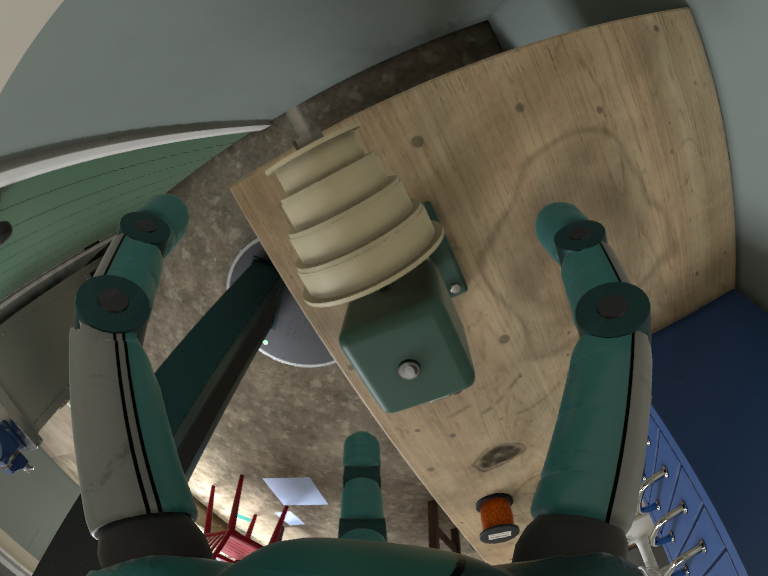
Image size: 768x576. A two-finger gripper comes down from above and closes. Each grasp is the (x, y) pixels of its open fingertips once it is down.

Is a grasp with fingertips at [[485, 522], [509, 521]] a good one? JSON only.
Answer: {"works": false, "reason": "too_narrow"}

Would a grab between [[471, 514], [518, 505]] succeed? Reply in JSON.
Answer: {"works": false, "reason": "slips"}

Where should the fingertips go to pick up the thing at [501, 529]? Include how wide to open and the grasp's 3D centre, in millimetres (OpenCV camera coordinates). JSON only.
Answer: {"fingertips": [[475, 526], [519, 517]], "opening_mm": 90, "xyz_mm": [224, 463, 604]}

